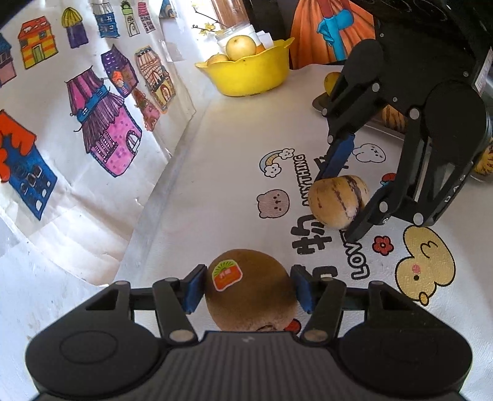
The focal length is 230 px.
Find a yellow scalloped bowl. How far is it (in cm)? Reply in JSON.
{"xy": [249, 74], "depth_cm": 38.0}
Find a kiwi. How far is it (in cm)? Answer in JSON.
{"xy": [250, 290], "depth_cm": 12.0}
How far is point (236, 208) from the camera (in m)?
0.235
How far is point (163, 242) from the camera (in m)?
0.229
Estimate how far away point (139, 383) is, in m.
0.036
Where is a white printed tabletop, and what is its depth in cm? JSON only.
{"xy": [216, 185], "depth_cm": 27.0}
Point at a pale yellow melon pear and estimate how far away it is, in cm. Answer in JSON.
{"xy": [338, 201], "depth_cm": 15.6}
